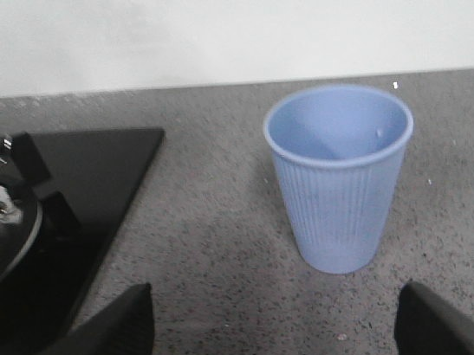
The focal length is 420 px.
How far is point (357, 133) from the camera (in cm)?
27.1
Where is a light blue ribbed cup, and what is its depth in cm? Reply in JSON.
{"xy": [338, 182], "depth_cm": 21.2}
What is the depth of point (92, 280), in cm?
30.1
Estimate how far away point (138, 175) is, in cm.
38.1
